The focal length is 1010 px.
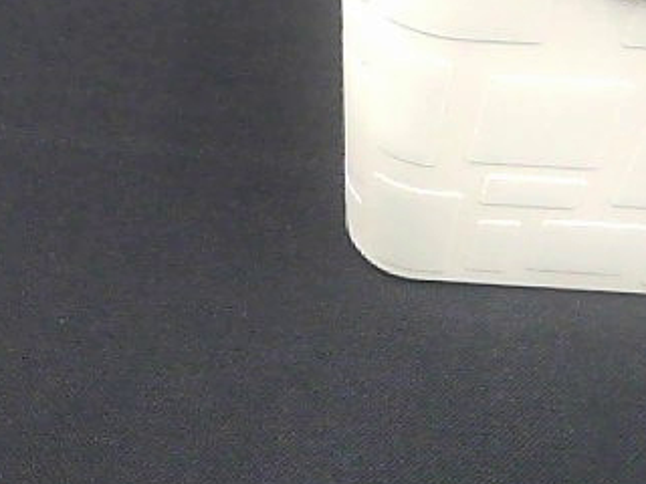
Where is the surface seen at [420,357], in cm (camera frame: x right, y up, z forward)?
(4.0, -4.8, 41.0)

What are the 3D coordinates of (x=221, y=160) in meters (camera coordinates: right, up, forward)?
(-0.048, 0.038, 0.473)

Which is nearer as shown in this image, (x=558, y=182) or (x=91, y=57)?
(x=558, y=182)

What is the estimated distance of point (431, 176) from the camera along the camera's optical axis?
0.37 meters

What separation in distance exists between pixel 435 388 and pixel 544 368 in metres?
0.05

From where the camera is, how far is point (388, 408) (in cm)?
39.6

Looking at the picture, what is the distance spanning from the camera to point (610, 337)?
1.379 feet

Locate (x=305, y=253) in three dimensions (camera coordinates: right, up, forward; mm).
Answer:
(-8, -5, 441)

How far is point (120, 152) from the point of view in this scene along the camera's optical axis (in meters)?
0.47

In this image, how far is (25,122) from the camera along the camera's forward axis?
1.581 feet

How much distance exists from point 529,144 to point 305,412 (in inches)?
5.31

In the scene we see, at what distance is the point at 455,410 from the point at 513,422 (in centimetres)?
2.3

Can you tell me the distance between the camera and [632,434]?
0.39m

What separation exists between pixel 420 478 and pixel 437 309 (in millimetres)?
78

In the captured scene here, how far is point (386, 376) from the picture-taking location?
0.41 meters

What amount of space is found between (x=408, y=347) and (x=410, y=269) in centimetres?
3.4

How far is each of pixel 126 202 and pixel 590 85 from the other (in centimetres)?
22.0

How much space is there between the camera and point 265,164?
472mm

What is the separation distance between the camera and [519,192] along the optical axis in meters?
0.37

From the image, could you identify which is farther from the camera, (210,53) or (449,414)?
(210,53)
